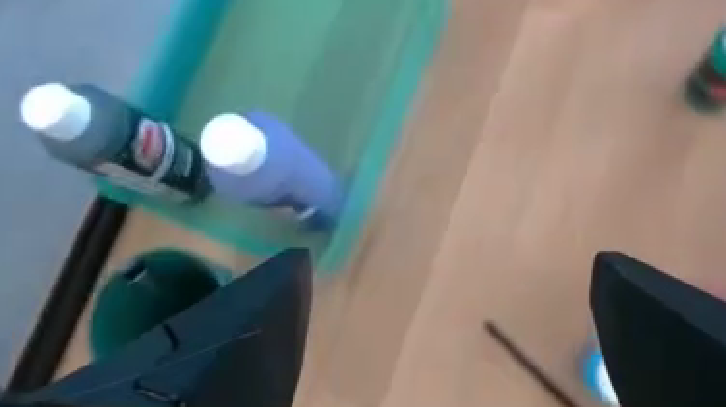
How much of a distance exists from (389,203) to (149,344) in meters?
0.39

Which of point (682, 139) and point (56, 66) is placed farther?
point (56, 66)

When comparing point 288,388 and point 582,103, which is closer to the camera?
point 288,388

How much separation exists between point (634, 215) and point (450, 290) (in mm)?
135

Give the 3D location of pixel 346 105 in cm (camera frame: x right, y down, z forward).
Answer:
(-1.2, -7.6, 47.9)

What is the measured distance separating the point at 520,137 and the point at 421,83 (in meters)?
0.09

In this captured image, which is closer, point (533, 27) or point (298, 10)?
point (533, 27)

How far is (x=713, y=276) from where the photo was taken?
1.310 feet

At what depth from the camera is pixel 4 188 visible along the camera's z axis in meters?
1.51

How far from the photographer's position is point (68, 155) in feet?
1.19

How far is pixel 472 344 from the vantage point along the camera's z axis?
42.5 cm

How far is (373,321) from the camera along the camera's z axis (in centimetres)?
44.3

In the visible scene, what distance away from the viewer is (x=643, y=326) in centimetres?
8.7

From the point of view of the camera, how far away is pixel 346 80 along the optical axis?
0.48 meters

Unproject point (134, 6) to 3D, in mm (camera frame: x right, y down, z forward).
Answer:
(-565, -489, 1545)

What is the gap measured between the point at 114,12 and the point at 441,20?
1.32 meters

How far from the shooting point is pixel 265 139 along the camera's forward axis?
1.070 ft

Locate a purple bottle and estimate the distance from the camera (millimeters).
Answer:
(273,166), 332 millimeters
